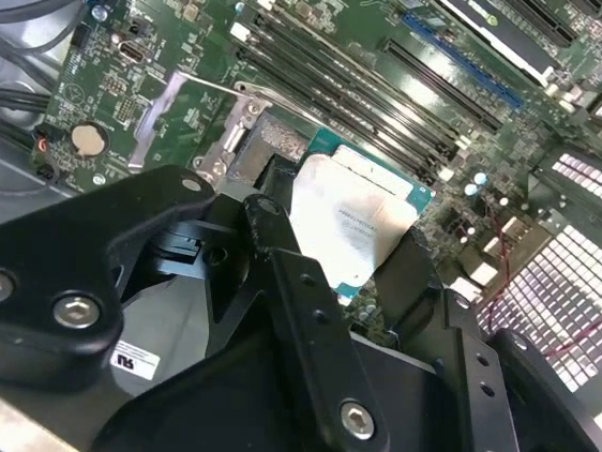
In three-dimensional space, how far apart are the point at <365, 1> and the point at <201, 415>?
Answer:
243 mm
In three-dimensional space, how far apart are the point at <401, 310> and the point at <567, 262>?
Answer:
166 mm
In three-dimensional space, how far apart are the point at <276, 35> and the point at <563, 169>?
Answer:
193 mm
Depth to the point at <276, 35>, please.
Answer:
247 mm
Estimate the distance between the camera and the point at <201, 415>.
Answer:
62 mm
